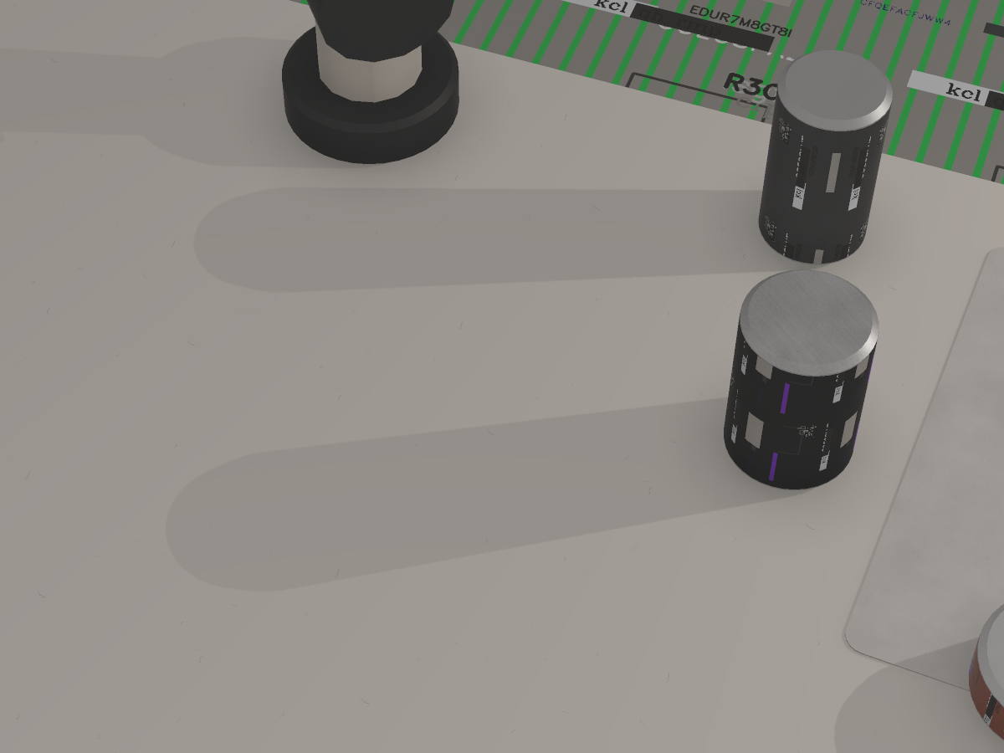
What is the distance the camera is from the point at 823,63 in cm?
127.6

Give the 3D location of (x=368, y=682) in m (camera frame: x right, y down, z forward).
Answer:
(-0.070, 0.160, 1.154)

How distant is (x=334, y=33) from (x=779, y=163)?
10.77 inches

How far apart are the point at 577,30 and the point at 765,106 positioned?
231 millimetres

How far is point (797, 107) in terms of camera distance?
49.36 inches

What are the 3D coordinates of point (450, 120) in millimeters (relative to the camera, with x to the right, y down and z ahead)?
(-33, -163, 1403)

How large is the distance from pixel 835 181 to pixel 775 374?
0.17 m

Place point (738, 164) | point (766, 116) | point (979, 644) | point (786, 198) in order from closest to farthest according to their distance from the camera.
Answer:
point (979, 644) → point (786, 198) → point (738, 164) → point (766, 116)

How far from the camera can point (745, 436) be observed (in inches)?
47.76

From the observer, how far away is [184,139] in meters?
1.41

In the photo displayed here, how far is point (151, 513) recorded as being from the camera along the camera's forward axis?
4.006 feet

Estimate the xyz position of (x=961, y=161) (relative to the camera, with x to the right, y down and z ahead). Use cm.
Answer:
(48.1, -22.5, 230.6)

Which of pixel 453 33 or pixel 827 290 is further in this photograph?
pixel 453 33

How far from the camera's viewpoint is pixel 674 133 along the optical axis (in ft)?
4.63

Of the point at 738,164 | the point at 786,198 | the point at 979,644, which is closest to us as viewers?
the point at 979,644

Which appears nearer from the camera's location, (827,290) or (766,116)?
(827,290)

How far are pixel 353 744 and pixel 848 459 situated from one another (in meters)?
0.32

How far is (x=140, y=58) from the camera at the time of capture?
1.45 m

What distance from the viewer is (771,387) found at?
1168mm

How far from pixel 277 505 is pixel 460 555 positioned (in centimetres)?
10.7

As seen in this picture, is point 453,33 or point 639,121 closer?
point 639,121

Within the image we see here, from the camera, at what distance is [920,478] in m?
1.24

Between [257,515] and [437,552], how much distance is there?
10.3 centimetres
